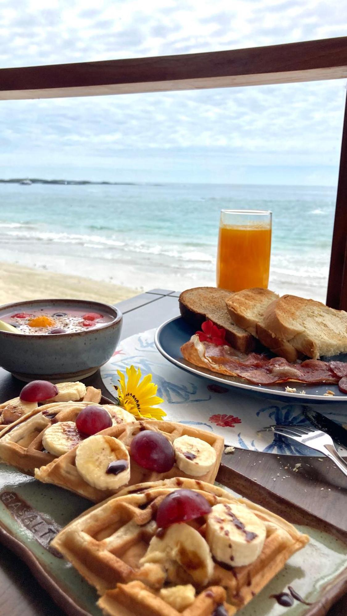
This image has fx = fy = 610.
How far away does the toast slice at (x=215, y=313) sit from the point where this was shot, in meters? 0.718 meters
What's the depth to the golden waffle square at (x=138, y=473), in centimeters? 36.1 centimeters
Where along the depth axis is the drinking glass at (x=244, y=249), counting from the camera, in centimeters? 85.3 centimeters
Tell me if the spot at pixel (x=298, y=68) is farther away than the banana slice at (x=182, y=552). yes
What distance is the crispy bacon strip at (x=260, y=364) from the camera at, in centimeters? 56.4 centimeters
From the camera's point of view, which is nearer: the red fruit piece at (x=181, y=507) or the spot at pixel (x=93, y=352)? the red fruit piece at (x=181, y=507)
